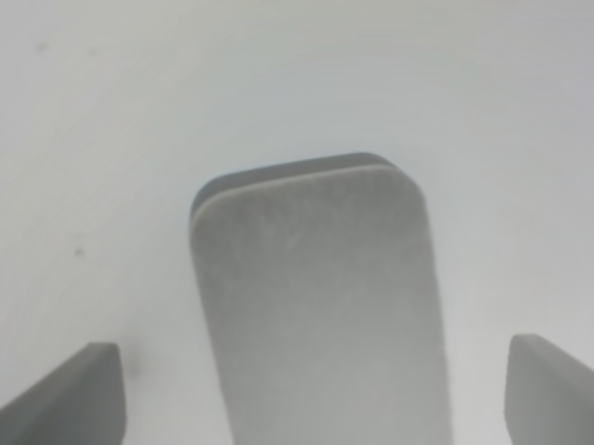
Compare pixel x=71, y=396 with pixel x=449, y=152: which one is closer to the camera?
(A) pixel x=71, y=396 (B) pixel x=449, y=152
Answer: A
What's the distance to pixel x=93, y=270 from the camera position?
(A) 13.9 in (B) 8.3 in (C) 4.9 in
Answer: C
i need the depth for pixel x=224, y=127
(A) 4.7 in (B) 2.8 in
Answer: A
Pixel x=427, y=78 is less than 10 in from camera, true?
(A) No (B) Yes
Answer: B
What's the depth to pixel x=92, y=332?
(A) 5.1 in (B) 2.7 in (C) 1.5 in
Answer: A
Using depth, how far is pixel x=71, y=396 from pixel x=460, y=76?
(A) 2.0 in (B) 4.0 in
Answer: B
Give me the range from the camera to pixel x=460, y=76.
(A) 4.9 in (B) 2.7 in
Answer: A
